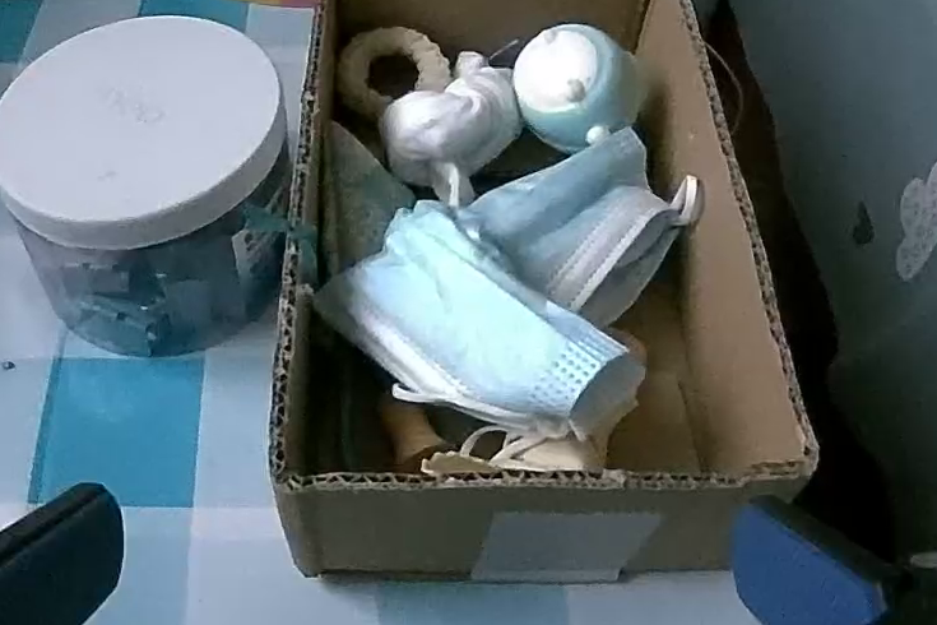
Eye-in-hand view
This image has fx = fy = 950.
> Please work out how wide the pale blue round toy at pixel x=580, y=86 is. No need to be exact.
4 centimetres
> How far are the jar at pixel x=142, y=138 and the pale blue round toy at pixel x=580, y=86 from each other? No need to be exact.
14 centimetres
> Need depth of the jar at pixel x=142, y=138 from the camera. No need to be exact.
27 centimetres
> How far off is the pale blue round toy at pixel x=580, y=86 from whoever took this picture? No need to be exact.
31 centimetres
